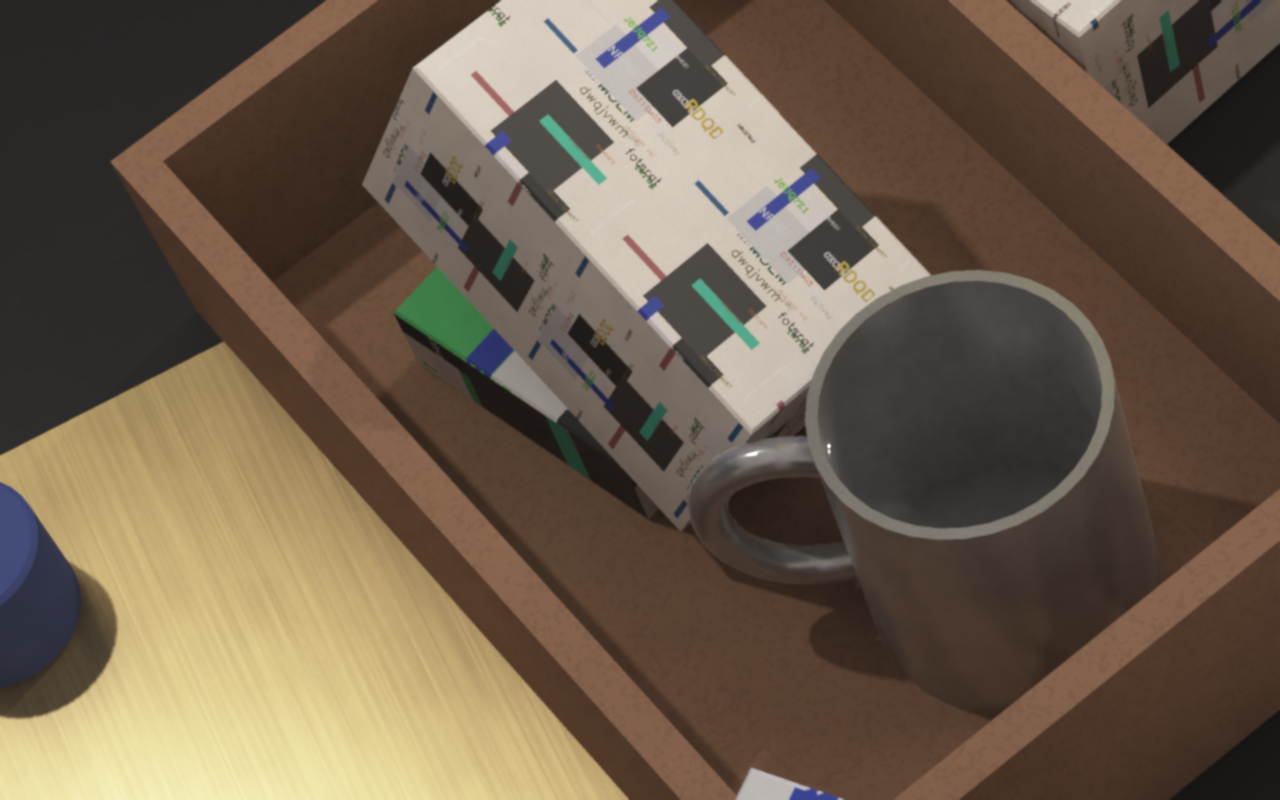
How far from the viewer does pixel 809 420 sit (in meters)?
1.049

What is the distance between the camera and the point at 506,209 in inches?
42.73

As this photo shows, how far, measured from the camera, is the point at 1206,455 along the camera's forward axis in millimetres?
1126

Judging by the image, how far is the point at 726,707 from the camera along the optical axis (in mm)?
1119

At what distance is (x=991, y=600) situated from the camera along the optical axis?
41.29 inches

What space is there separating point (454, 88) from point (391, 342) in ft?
0.460

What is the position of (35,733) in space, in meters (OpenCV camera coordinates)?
(-0.160, 0.089, 1.164)

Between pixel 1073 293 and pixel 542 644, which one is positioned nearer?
pixel 542 644

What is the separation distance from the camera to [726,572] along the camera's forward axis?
3.738 feet

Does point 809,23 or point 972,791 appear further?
point 809,23

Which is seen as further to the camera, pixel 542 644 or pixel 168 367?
pixel 168 367

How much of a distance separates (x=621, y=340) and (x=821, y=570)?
8.0 cm

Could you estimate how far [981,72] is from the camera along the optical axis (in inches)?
45.07

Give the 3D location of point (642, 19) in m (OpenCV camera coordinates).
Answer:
(0.001, -0.095, 1.095)

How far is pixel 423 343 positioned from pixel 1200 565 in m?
0.245

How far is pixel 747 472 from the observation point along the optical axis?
1062 mm

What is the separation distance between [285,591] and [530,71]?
17.2 centimetres

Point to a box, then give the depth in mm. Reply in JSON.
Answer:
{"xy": [633, 226], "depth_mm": 1073}
